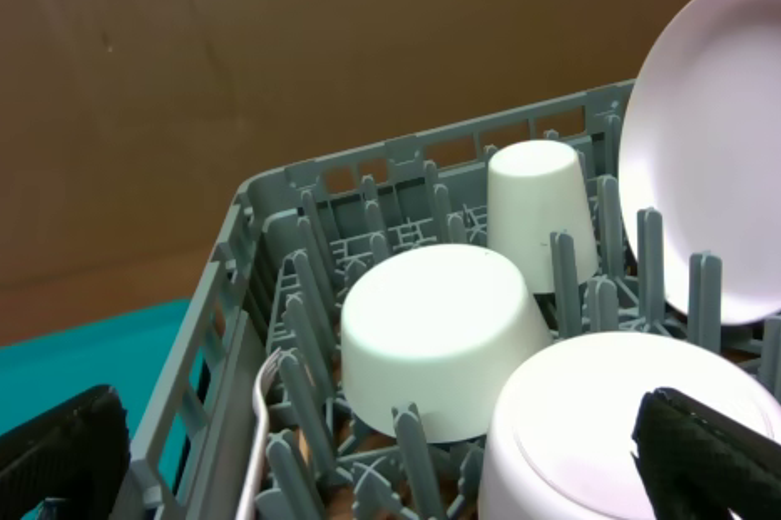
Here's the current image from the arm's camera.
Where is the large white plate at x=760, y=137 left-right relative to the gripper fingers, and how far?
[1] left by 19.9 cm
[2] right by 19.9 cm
2

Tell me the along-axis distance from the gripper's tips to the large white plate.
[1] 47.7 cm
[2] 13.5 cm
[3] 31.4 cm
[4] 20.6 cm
4

